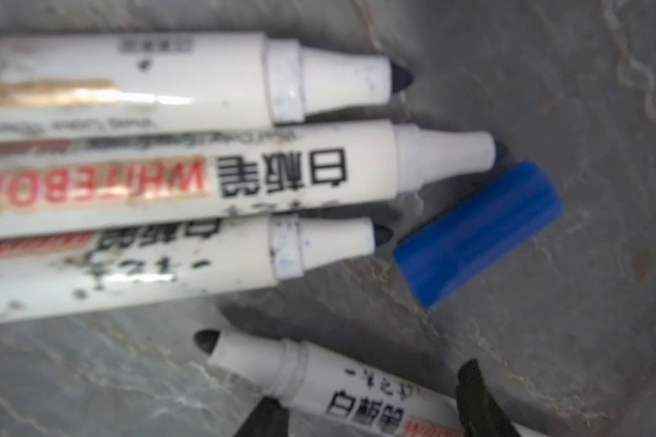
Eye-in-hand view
Query: Horizontal and vertical move so the jaws point at the blue cap located at x=462, y=242? Give it in metres. Format: JSON Positive means right and up.
Result: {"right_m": 0.019, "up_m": 0.048}
